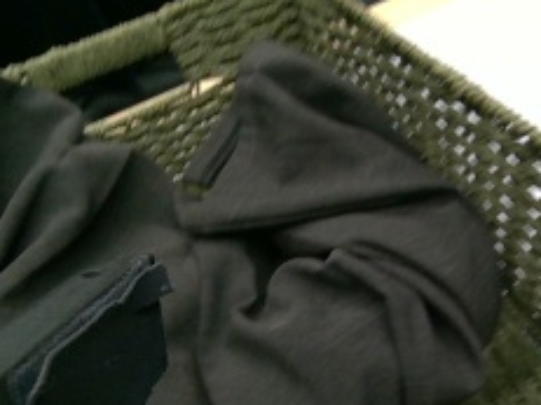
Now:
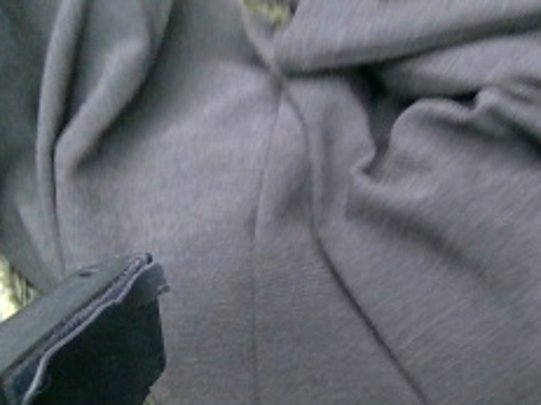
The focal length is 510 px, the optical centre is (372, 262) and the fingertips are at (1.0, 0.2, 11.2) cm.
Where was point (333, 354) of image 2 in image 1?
out of view
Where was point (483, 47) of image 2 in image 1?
[341, 219]
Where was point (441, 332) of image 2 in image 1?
out of view
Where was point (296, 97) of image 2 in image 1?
[198, 252]
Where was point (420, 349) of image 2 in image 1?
out of view
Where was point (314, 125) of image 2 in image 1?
[209, 273]
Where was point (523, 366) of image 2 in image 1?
out of view
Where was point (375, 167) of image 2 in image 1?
[257, 309]
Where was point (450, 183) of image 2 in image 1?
[298, 318]
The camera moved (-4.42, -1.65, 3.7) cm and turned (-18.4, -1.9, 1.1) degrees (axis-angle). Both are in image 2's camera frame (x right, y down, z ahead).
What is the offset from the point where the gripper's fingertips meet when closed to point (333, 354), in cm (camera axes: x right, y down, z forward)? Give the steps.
Same point in image 1: out of view, so can't triangulate
Depth ≈ 15.3 cm
Right of the camera = (x - centre x) × depth / focal length = (333 - 372) × 15.3 / 510 = -1.2 cm
Down from the camera = (y - centre y) × depth / focal length = (354 - 262) × 15.3 / 510 = 2.8 cm
From the fingertips = (right, down, depth) - fingertips = (-1.2, 2.8, 15.3) - (1.0, 0.2, 11.2) = (-2.2, 2.6, 4.1) cm
Between the fingers? no
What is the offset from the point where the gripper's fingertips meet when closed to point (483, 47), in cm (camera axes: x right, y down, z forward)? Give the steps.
Same point in image 1: (341, 219)
Lens distortion: small
With the camera's turn undone = (341, 219) rotated by (18.4, 1.9, -1.1) degrees = (354, 44)
Shift in x = 354 - 483 = -129 px
Pixels from centre = 354 - 372 = -18 px
Depth = (focal length × move right - pixels from centre × move ahead) / shift = (510 × (-4.42) - (-18) × 3.7) / (-129) = (-2254.2 - (-66.6)) / (-129) = -2187.6 / (-129) = 17.0 cm
Right of the camera = (x - centre x) × depth / focal length = (483 - 372) × 17.0 / 510 = 3.7 cm
Down from the camera = (y - centre y) × depth / focal length = (47 - 262) × 17.0 / 510 = -7.2 cm
From the fingertips = (right, down, depth) - fingertips = (3.7, -7.2, 17.0) - (1.0, 0.2, 11.2) = (2.7, -7.4, 5.8) cm
Between the fingers? no
